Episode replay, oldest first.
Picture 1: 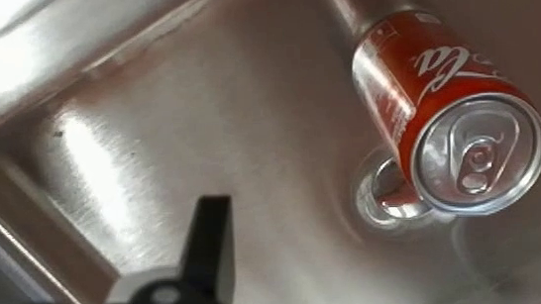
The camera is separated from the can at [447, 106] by 26.5 cm.
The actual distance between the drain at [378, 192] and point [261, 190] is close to 6.4 cm.
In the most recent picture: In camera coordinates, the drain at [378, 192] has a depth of 39.4 cm.
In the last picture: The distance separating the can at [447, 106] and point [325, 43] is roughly 10.1 cm.
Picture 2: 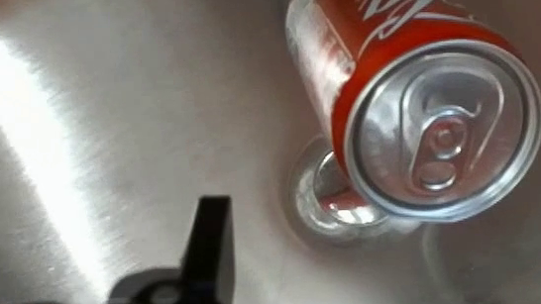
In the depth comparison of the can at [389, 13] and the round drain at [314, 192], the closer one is the can.
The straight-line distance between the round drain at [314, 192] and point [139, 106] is 8.2 cm.
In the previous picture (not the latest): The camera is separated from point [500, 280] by 42.7 cm.
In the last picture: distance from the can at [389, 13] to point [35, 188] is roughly 16.5 cm
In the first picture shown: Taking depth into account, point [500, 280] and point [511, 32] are 15.4 cm apart.
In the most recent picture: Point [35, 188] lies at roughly 29.1 cm from the camera.
